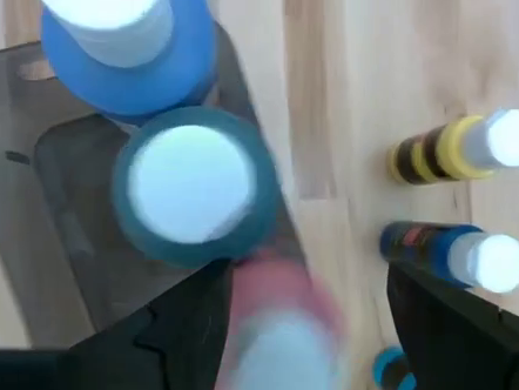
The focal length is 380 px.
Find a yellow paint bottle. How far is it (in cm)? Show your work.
Pixel: (478, 145)
Edges: (457, 119), (469, 179)
Size in pixels = √((469 - 457)² + (179 - 119)²) = 61 px
True size ≈ 3.1 cm
Depth = focal length · true size / size in pixels = 380 · 3.1 / 61 = 19.3 cm
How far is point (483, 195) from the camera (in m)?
0.277
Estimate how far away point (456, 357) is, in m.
0.073
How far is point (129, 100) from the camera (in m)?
0.107
